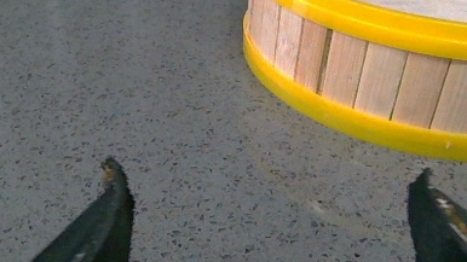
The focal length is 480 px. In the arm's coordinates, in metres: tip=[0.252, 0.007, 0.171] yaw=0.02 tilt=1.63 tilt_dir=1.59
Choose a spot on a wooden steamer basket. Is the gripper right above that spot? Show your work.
Wooden steamer basket: pixel (416, 88)
Where the gripper would land: below the picture
Gap right in the picture ≈ 0.080 m
Gap up in the picture ≈ 0.113 m
Picture right, in the arm's axes = (cos(yaw), sin(yaw)) = (cos(0.02), sin(0.02)) = (1.000, 0.020)
Picture up, in the arm's axes = (-sin(yaw), cos(yaw)) = (-0.020, 1.000)
Move = gap right × picture right + gap up × picture up = 0.080 × (1.000, 0.020) + 0.113 × (-0.020, 1.000) = (0.078, 0.115) m
Target = tip + move = (0.252, 0.007) + (0.078, 0.115) = (0.330, 0.122) m
Length of the move = √(0.078² + 0.115²) = 0.139 m
Lined up (within 0.02 m)? 0.139 ≥ 0.02, so no
